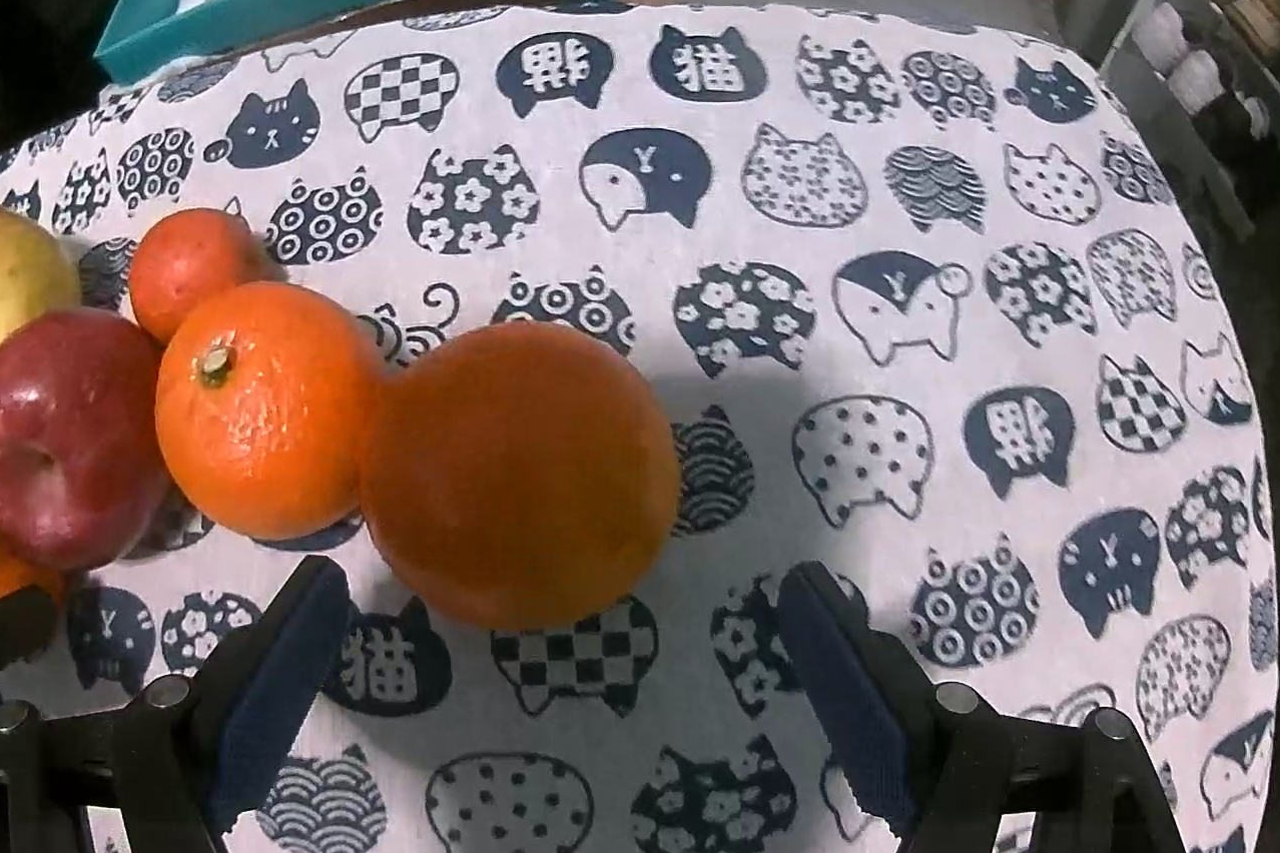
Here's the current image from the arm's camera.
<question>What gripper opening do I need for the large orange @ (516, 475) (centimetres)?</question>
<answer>6.1 cm</answer>
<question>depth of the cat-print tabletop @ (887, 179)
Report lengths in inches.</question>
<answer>6.8 in</answer>
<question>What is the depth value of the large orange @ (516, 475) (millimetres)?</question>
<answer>107 mm</answer>
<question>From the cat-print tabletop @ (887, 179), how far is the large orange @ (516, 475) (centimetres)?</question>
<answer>15.8 cm</answer>
